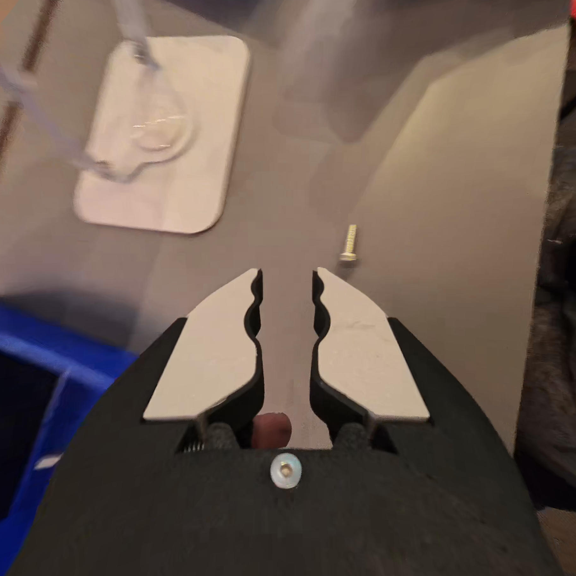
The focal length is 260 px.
Camera-to-silver bolt at 349,243 range? [centimetres] Digits only. Answer: 22.7
The surface at 51,104: how much farther than the grey worktop at 181,268? [centimetres] Digits only. Answer: 5.8
Depth reading at the surface at 64,114? [centimetres] Digits only. Answer: 31.2
